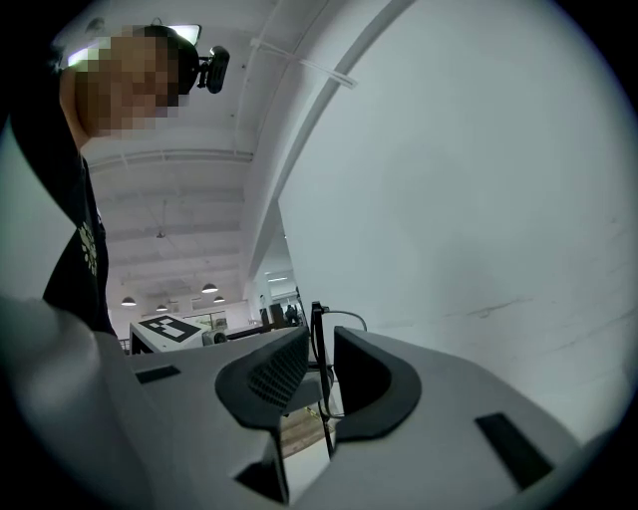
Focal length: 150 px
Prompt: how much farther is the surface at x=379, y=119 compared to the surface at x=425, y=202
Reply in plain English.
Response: Around 2.3 inches deeper.

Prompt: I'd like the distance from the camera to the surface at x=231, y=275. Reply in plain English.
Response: It's roughly 200.3 inches from the lens.

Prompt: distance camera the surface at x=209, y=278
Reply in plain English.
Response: Looks like 187.7 inches.

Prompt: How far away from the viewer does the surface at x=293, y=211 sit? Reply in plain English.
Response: I'd estimate 41.1 inches.

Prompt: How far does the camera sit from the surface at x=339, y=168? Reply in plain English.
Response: The depth is 24.2 inches.

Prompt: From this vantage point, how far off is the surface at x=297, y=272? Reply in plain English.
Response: I'd estimate 42.2 inches.

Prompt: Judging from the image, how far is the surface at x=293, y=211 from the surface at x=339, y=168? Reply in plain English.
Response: About 20.4 inches apart.

